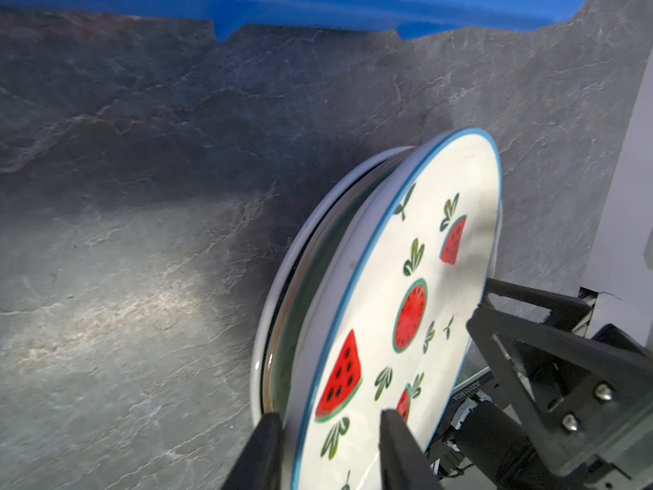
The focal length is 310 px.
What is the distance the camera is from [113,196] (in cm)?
13.7

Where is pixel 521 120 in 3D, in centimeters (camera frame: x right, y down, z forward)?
(16.6, -9.8, 27.1)

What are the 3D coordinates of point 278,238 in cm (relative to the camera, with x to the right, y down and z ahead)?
(-2.8, -0.3, 18.3)

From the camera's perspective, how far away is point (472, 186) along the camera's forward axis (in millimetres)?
187

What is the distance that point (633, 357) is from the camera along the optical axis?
0.479 ft

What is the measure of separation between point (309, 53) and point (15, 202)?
0.141m

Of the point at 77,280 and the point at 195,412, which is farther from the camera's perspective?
the point at 195,412

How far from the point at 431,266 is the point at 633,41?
0.360 metres

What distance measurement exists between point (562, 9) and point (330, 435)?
174 millimetres

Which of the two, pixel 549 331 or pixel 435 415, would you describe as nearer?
pixel 549 331

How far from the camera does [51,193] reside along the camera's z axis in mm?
126

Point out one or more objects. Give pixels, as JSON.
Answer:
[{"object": "plates", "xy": [289, 316]}]

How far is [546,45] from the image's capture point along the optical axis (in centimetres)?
26.0

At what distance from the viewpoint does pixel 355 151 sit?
0.194 metres

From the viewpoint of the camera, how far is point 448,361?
242 millimetres

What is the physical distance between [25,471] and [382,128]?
25.3 cm

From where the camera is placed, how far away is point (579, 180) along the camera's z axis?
35.8cm

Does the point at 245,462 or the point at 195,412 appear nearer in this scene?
the point at 245,462
